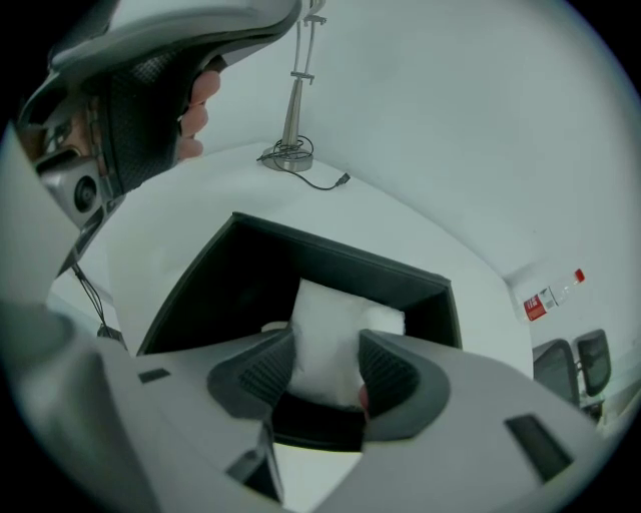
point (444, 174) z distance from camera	300 millimetres.
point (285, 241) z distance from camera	114 millimetres.
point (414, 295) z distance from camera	117 millimetres.
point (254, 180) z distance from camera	323 millimetres.
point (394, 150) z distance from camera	345 millimetres.
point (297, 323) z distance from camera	116 millimetres.
